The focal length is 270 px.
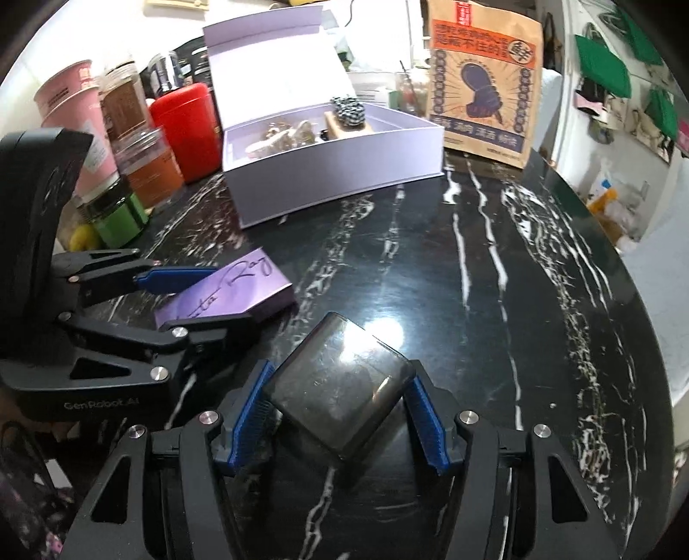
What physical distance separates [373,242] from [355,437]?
0.476ft

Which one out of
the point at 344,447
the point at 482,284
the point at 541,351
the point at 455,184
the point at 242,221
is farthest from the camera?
the point at 455,184

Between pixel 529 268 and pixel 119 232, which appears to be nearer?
pixel 529 268

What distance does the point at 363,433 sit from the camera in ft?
0.260

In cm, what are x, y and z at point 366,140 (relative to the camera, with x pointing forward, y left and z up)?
(20.8, -2.4, 13.8)

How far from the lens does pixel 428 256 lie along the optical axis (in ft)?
0.585

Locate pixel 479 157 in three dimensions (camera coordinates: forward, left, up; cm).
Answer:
(30.0, -19.8, 19.2)

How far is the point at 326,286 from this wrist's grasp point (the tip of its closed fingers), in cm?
5.9

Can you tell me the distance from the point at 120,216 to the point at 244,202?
0.178m

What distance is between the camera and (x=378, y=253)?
0.185 metres

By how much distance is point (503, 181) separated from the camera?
0.252 meters

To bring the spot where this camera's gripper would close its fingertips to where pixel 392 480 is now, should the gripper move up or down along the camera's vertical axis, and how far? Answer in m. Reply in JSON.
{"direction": "down", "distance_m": 0.044}

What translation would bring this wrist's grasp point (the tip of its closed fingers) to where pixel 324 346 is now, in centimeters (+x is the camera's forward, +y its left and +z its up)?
(-3.3, 0.7, 1.7)

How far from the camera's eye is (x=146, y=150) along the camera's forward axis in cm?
22.9

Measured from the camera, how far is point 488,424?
67mm

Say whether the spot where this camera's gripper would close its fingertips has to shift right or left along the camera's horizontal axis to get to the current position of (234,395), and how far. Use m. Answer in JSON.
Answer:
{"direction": "left", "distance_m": 0.040}

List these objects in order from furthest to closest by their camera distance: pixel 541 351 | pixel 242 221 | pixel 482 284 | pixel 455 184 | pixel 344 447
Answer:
1. pixel 455 184
2. pixel 242 221
3. pixel 482 284
4. pixel 541 351
5. pixel 344 447

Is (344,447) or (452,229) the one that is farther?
(452,229)

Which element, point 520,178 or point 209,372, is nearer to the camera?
point 209,372

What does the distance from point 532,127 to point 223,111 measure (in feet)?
1.468

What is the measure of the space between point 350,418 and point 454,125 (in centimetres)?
37.3

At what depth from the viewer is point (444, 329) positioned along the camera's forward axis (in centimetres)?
14.0

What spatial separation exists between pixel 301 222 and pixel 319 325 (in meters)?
0.143

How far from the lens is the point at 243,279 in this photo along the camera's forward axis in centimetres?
15.7

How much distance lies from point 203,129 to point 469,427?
1.424 feet

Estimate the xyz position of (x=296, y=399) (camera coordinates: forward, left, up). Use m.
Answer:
(0.087, 0.015, -0.037)

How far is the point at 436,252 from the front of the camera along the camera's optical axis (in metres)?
0.180
